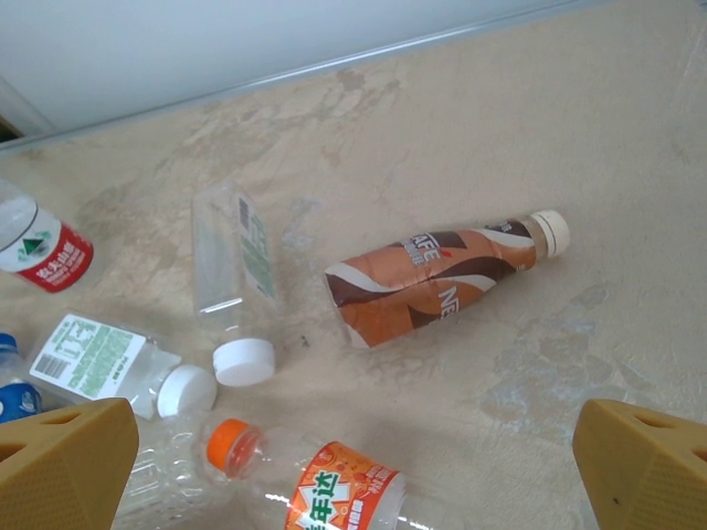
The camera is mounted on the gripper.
**Which way would a fan aimed from the brown-and-orange bottle at <413, 282> at the red-and-white label at <50, 256> push the air, left or right as seen by the camera?**
left

**Imagine a barrier running down the left edge of the frame. Which would be nearer to it sideways, the red-and-white label at <50, 256> or the brown-and-orange bottle at <413, 282>?**
the red-and-white label

